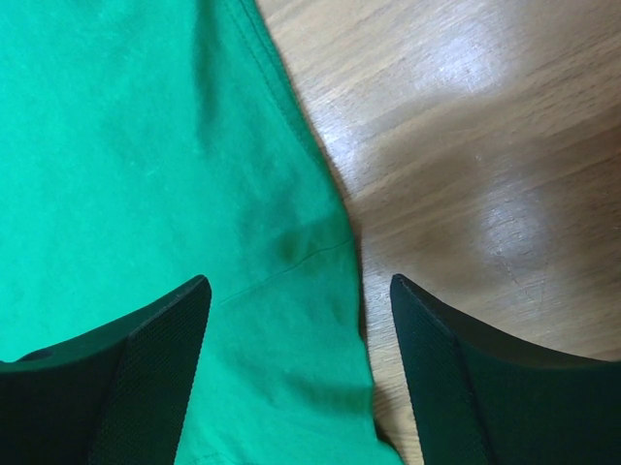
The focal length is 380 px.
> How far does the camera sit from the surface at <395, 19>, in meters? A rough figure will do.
The surface at <395, 19> sits about 0.14m away.
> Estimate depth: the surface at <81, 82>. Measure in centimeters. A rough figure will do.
The camera is 19cm from the surface at <81, 82>.
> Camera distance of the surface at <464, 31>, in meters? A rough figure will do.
About 0.14m.
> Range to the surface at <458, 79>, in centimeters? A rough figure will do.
That's 14cm.
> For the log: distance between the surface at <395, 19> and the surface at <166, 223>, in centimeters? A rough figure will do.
It comes to 14cm.
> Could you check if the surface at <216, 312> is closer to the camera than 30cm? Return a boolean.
True
